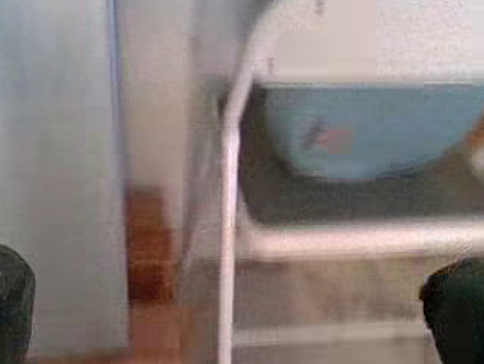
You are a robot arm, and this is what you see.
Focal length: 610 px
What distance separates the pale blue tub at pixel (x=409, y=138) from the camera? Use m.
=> Looks like 0.827 meters.
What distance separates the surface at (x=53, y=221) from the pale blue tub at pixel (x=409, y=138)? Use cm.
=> It's about 46.9 centimeters.
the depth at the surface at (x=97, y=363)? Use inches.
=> Close to 31.7 inches.
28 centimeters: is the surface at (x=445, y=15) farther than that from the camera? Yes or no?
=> yes
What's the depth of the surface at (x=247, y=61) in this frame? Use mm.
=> 653 millimeters, roughly.
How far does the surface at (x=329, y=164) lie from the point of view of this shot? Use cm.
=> The camera is 84.2 centimeters from the surface at (x=329, y=164).
